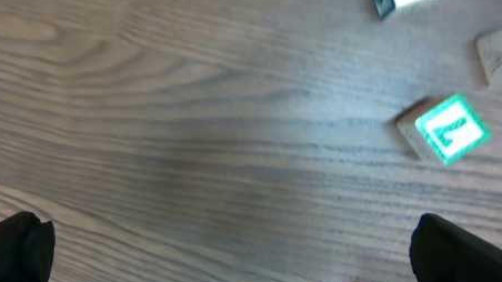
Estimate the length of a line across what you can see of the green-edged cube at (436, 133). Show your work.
Physical span ≈ 3.8 cm
Edge pixels: (414, 149), (472, 109)
Apparent span = √((472 − 414)² + (149 − 109)²) = 70 px
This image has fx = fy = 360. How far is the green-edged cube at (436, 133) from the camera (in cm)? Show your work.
Depth = focal length × physical span / apparent span = 360 × 3.8 / 70 = 19.5 cm
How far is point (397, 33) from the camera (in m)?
0.231
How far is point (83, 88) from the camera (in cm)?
25.9
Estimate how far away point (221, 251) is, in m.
0.239
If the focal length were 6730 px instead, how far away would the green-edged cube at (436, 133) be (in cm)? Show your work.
Depth = focal length × physical span / apparent span = 6730 × 3.8 / 70 = 365.3 cm
